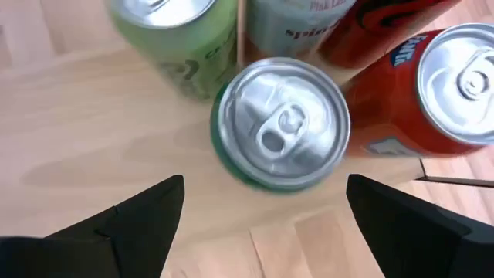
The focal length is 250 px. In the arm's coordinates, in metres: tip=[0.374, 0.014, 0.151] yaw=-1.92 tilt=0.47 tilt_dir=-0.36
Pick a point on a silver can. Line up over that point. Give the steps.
Silver can: at (280, 120)
Where the gripper would land: (269, 183)
Gap right in the picture ≈ 0.003 m
Gap up in the picture ≈ 0.026 m
Picture right, in the arm's axes = (cos(yaw), sin(yaw)) = (cos(-1.92), sin(-1.92)) = (-0.342, -0.940)
Picture up, in the arm's axes = (-sin(yaw), cos(yaw)) = (0.940, -0.342)
Move = gap right × picture right + gap up × picture up = 0.003 × (-0.342, -0.940) + 0.026 × (0.940, -0.342) = (0.023, -0.012) m
New position = tip + move = (0.374, 0.014) + (0.023, -0.012) = (0.397, 0.002) m
Length of the move = √(0.023² + (-0.012)²) = 0.026 m
Lined up before moving (within 0.02 m)? 0.026 ≥ 0.02, so no
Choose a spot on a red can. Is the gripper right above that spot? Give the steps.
Red can: at (419, 96)
Where the gripper would land: (269, 183)
Gap right in the picture ≈ 0.066 m
Gap up in the picture ≈ 0.038 m
Picture right, in the arm's axes = (cos(yaw), sin(yaw)) = (cos(-1.92), sin(-1.92)) = (-0.342, -0.940)
Picture up, in the arm's axes = (-sin(yaw), cos(yaw)) = (0.940, -0.342)
Move = gap right × picture right + gap up × picture up = 0.066 × (-0.342, -0.940) + 0.038 × (0.940, -0.342) = (0.013, -0.075) m
New position = tip + move = (0.374, 0.014) + (0.013, -0.075) = (0.387, -0.061) m
Length of the move = √(0.013² + (-0.075)²) = 0.076 m
Lined up (within 0.02 m)? 0.076 ≥ 0.02, so no
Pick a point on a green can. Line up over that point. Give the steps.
Green can: at (181, 31)
Where the gripper would land: (269, 183)
Gap right in the picture ≈ -0.041 m
Gap up in the picture ≈ 0.069 m
Picture right, in the arm's axes = (cos(yaw), sin(yaw)) = (cos(-1.92), sin(-1.92)) = (-0.342, -0.940)
Picture up, in the arm's axes = (-sin(yaw), cos(yaw)) = (0.940, -0.342)
Move = gap right × picture right + gap up × picture up = -0.041 × (-0.342, -0.940) + 0.069 × (0.940, -0.342) = (0.079, 0.015) m
New position = tip + move = (0.374, 0.014) + (0.079, 0.015) = (0.453, 0.029) m
Length of the move = √(0.079² + 0.015²) = 0.080 m
Lined up before moving (within 0.02 m)? 0.080 ≥ 0.02, so no
